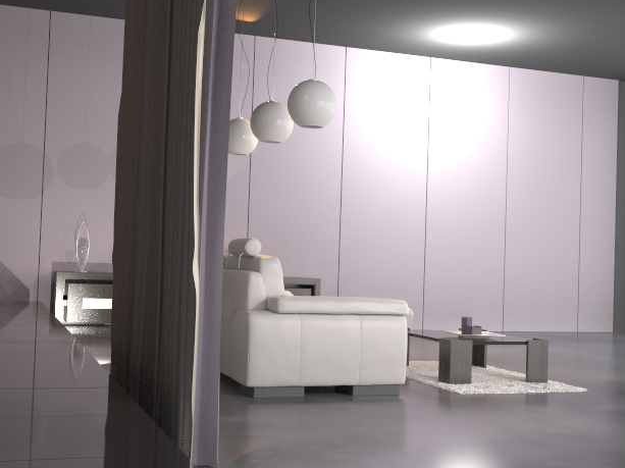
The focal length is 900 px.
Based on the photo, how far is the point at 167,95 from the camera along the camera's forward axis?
333 cm

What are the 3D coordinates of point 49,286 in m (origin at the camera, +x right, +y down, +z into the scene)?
(-2.46, 0.49, 8.50)

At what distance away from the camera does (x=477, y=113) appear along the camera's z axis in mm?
10056

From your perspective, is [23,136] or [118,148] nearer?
[118,148]

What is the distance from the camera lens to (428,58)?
986 cm

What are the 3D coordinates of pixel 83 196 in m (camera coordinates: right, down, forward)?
(-2.18, -0.36, 8.61)

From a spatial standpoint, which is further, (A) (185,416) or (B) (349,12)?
(B) (349,12)

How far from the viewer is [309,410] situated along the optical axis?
4.47 metres

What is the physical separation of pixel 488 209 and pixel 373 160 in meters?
1.49

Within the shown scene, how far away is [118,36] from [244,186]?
1895 mm

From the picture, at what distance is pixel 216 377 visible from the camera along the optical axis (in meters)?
3.17

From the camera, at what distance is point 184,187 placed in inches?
112

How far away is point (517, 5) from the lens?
25.5 feet

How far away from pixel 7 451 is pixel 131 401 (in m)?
0.74

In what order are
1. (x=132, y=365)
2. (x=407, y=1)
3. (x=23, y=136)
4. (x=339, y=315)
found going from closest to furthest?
(x=132, y=365)
(x=339, y=315)
(x=407, y=1)
(x=23, y=136)

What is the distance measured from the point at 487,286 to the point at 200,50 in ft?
25.6

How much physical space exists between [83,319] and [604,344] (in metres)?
5.04

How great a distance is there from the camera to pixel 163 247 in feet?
10.9

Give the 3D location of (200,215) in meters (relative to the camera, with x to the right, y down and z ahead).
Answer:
(-0.39, -0.06, 3.13)

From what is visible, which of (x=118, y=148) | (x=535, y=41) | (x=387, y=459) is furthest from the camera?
(x=535, y=41)

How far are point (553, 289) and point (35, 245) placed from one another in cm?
570

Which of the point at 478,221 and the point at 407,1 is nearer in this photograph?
the point at 407,1

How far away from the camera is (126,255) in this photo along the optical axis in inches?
160
